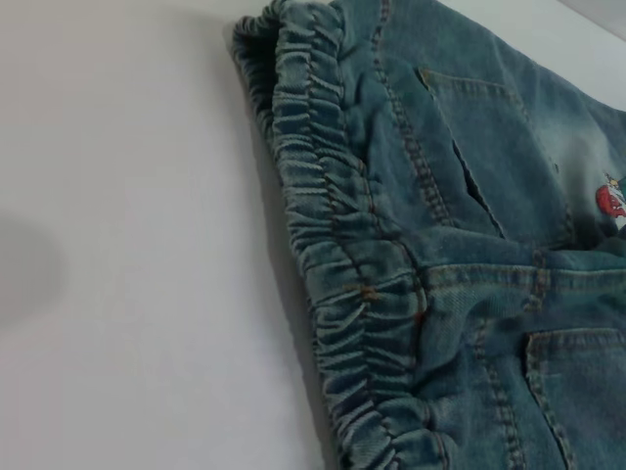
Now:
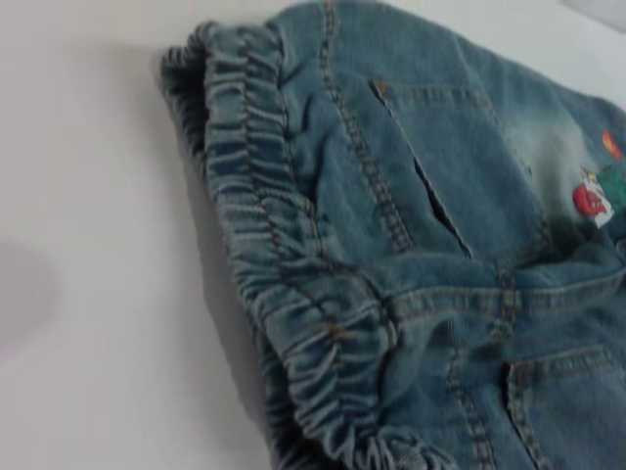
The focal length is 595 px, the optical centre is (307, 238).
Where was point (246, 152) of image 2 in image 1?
[308, 115]
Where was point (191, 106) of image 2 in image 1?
[256, 70]
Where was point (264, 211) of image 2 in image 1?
[321, 168]
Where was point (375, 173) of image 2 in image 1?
[416, 149]
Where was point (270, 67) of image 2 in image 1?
[333, 42]
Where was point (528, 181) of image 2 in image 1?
[555, 176]
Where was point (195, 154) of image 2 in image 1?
[258, 113]
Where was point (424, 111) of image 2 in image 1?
[463, 101]
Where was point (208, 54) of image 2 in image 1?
[282, 24]
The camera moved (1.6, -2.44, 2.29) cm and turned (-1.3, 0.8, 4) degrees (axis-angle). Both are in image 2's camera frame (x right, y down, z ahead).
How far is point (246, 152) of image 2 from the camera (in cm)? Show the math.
In image 1: (308, 115)
Lens distortion: small
Without the rotation = (308, 115) rotated by (1.3, -0.8, -4) degrees = (291, 101)
Parallax in y = 101 - 152 = -51 px
Pixels from centre = 101 - 238 = -137 px
Depth = (focal length * move down - pixels from centre * move ahead) / parallax = (595 * (-2.44) - (-137) * 2.29) / (-51) = (-1451.8 - (-313.73)) / (-51) = -1138.07 / (-51) = 22.3 cm
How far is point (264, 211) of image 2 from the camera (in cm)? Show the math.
In image 1: (321, 168)
Lens distortion: small
Without the rotation = (321, 168) rotated by (1.3, -0.8, -4) degrees = (307, 154)
Parallax in y = 154 - 211 = -57 px
Pixels from centre = 154 - 238 = -84 px
Depth = (focal length * move down - pixels from centre * move ahead) / parallax = (595 * (-2.44) - (-84) * 2.29) / (-57) = (-1451.8 - (-192.36)) / (-57) = -1259.44 / (-57) = 22.1 cm
